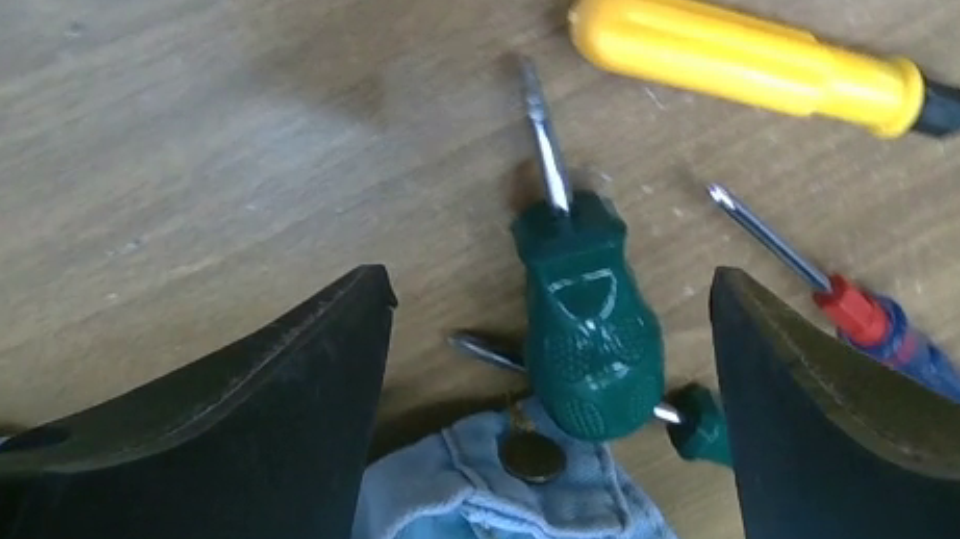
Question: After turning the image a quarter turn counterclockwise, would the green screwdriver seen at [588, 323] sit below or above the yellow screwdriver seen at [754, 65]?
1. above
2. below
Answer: 2. below

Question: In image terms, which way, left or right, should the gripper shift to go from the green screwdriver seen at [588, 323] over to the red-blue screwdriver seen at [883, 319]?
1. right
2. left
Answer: 1. right

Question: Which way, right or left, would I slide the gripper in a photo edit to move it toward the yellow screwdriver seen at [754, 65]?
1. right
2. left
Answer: 1. right

